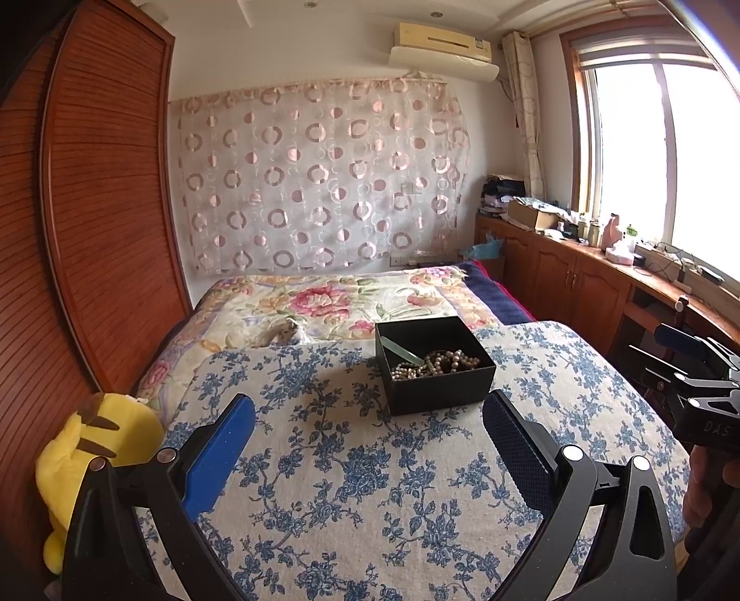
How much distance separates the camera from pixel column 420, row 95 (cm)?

About 167.6 centimetres

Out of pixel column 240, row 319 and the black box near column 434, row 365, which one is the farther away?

Pixel column 240, row 319

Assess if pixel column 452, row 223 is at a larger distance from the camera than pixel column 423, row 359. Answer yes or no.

Yes

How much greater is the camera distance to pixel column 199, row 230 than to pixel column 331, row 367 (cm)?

About 145.5 centimetres

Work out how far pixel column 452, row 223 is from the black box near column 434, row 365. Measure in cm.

About 206.8 centimetres

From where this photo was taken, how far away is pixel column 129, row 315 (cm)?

About 72.3 centimetres

